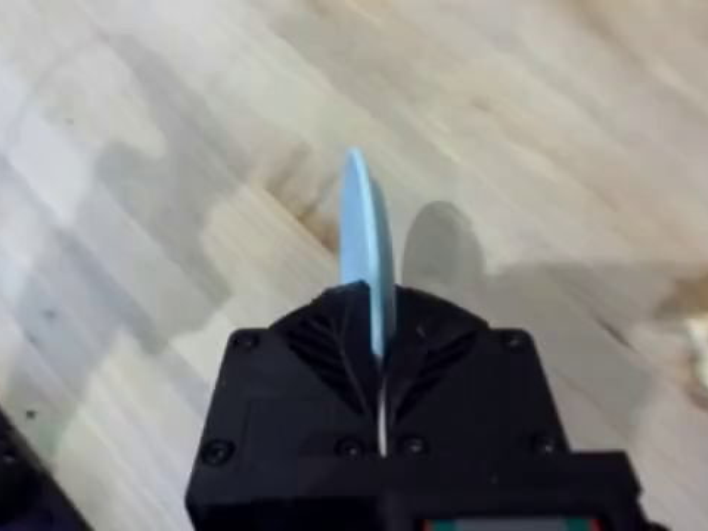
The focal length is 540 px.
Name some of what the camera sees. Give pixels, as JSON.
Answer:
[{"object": "plate", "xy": [362, 242]}]

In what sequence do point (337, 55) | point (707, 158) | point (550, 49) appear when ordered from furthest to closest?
point (337, 55)
point (550, 49)
point (707, 158)

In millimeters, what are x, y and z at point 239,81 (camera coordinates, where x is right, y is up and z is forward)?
(-88, 142, 418)

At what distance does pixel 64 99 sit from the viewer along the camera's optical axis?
463 millimetres

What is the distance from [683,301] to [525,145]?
0.458ft

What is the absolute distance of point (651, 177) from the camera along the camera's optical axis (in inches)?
13.15

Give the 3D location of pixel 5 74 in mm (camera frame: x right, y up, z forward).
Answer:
(-305, 168, 482)

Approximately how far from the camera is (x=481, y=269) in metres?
0.362

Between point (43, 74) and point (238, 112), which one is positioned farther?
point (43, 74)

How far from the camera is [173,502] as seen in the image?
0.416 meters

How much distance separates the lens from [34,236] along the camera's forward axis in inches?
18.28

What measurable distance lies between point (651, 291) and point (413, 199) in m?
0.164

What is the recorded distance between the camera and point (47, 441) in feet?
1.476

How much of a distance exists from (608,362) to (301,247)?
22.2 centimetres

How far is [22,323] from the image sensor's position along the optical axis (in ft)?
1.519

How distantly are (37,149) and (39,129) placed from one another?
0.059 feet

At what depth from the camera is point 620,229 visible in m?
0.338

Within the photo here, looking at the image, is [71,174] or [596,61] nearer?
[596,61]
